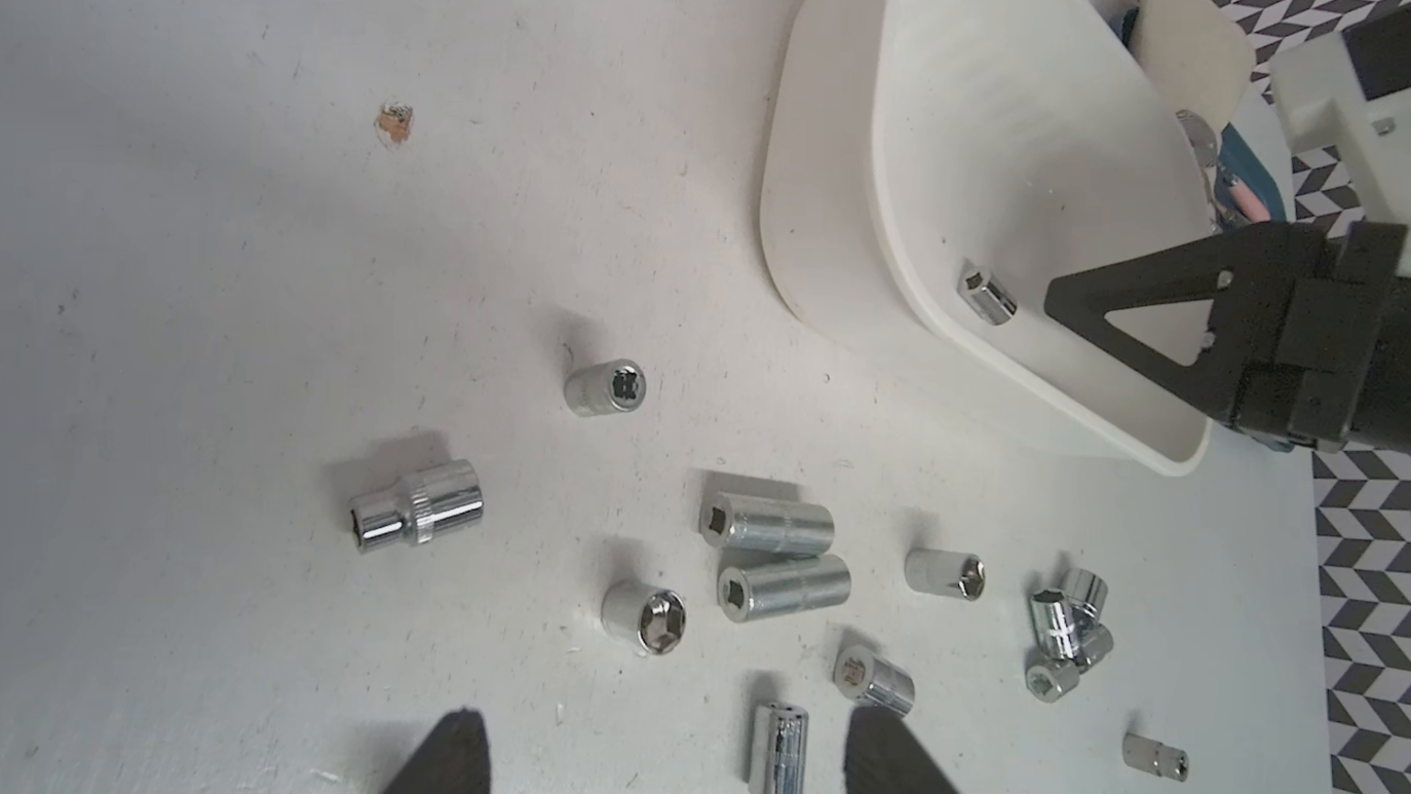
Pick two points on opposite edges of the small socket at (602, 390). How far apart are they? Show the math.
Real size: about 2.5 cm
Edges: (565, 398), (646, 381)
Apparent size = sqrt((646 - 565)^2 + (398 - 381)^2) = 83 px
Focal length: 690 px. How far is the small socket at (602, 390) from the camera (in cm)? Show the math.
Distance from the camera = focal length * real size / apparent size = 690 * 2.5 / 83 = 20.8 cm
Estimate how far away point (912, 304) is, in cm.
20.3
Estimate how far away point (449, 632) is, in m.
0.184
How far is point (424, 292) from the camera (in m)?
0.191
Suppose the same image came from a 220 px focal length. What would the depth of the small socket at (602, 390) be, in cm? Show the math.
Distance from the camera = focal length * real size / apparent size = 220 * 2.5 / 83 = 6.6 cm
